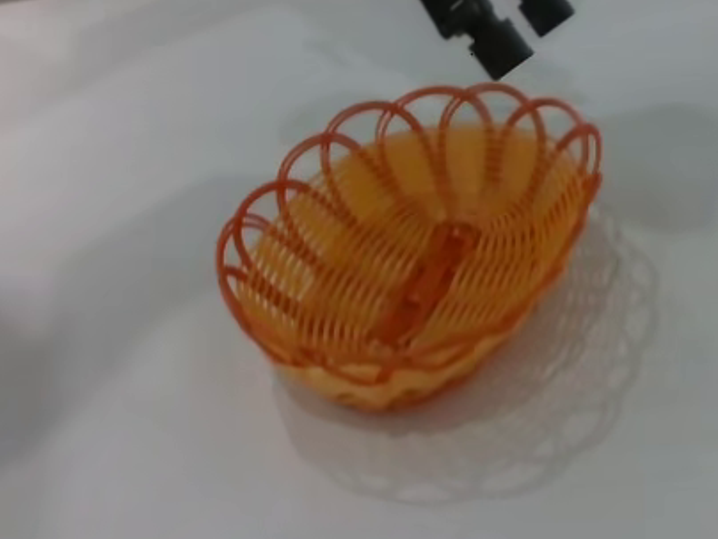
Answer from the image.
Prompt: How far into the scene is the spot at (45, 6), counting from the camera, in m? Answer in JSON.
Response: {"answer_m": 0.694}

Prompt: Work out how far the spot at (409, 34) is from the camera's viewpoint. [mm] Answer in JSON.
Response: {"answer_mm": 604}

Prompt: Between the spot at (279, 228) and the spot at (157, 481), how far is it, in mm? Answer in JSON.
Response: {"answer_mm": 120}

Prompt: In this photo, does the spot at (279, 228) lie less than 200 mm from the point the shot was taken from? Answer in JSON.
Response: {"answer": false}

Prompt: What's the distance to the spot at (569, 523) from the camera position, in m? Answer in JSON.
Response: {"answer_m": 0.321}

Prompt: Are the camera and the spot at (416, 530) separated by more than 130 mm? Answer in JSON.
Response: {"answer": true}

